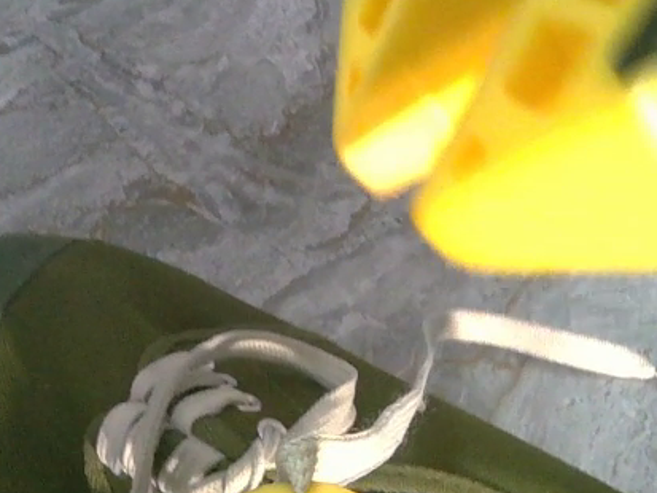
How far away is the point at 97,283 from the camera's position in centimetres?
19.1

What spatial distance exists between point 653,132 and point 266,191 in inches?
8.75

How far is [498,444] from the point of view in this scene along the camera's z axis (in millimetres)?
160

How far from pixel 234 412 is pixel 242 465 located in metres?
0.017

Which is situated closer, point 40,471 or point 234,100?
point 40,471

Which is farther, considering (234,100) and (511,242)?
(234,100)

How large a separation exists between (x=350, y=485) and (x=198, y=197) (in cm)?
16.9

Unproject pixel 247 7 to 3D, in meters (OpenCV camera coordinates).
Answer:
(-0.048, -0.140, 0.373)

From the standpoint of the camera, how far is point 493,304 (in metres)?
0.249

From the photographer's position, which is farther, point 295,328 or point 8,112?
point 8,112

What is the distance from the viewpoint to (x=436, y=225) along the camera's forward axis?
8.9 centimetres

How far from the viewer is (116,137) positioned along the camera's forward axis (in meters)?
0.294

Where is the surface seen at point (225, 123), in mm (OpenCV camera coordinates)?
(-51, -60, 306)

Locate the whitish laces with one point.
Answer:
[202,403]

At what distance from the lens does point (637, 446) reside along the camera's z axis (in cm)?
21.5

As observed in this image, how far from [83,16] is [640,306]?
1.060ft

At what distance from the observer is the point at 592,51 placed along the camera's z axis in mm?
69

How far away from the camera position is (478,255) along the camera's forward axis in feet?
0.301
